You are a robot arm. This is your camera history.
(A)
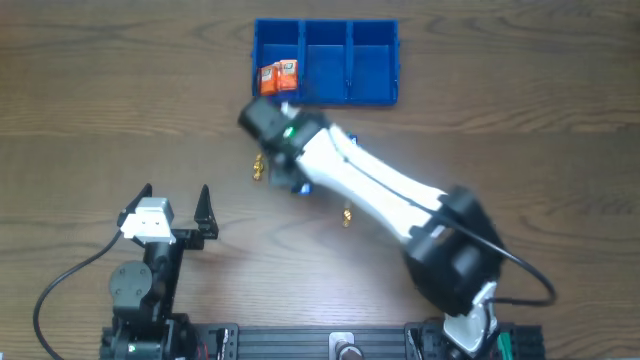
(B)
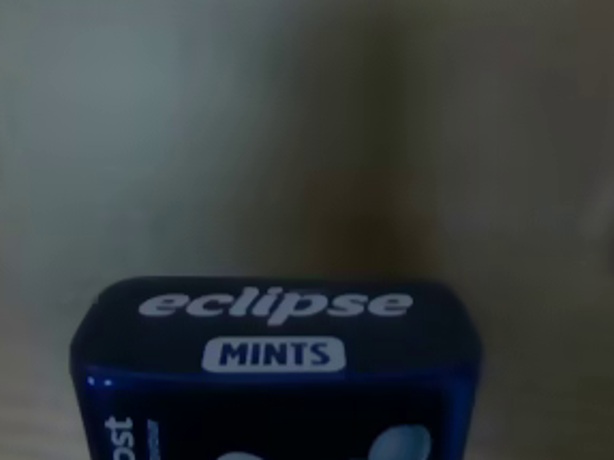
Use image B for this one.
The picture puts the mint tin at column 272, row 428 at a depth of 5.9 centimetres.
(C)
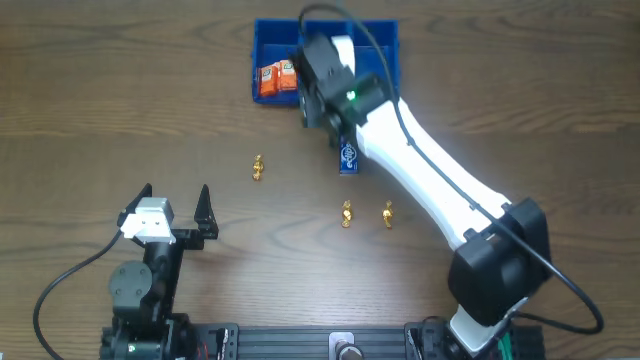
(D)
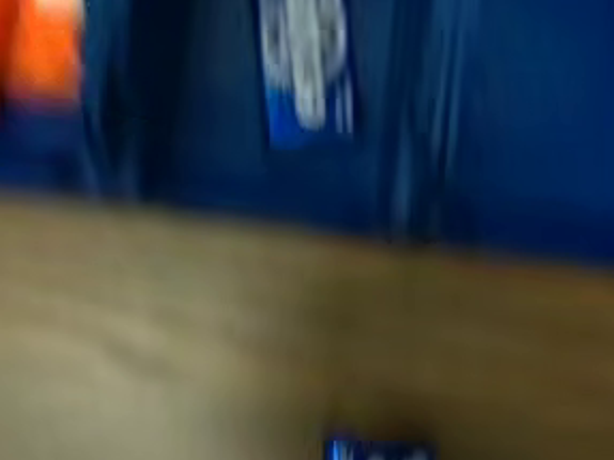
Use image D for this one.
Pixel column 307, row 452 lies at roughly 25.1 centimetres from the camera.
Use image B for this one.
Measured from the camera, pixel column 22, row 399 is 18.1 centimetres away.
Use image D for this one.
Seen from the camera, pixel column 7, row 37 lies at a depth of 24.9 centimetres.
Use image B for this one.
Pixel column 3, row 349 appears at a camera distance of 17.8 centimetres.
